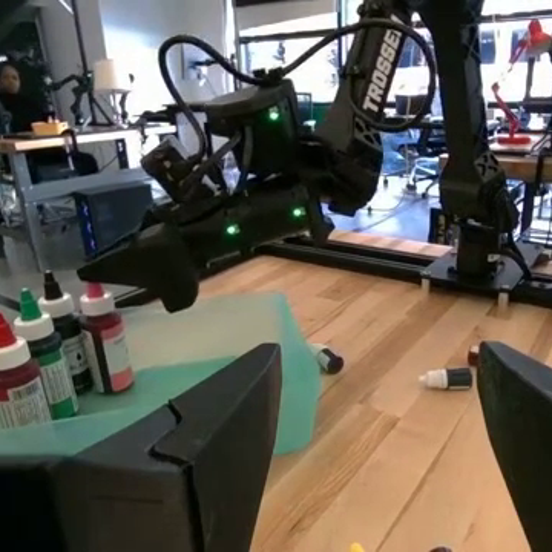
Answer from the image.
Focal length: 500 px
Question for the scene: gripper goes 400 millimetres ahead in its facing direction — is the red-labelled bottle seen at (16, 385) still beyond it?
nope
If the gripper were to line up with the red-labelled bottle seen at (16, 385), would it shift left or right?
left
